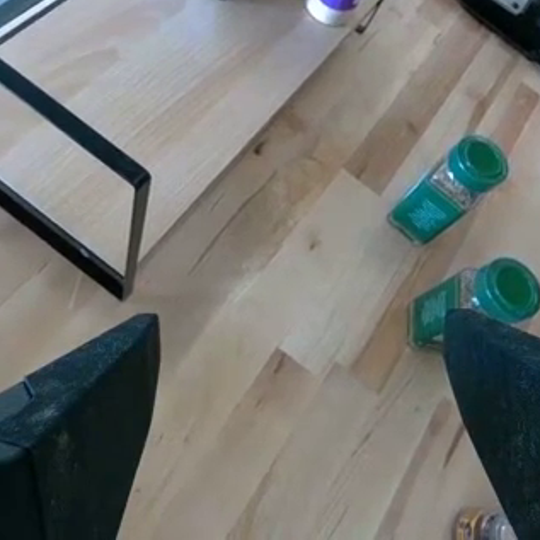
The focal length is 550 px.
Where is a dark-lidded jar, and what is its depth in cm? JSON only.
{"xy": [467, 174], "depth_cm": 41.2}
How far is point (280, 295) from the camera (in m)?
0.447
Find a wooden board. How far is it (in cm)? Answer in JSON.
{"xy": [307, 445], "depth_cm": 40.2}
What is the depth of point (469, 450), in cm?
43.1
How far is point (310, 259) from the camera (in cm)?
46.8
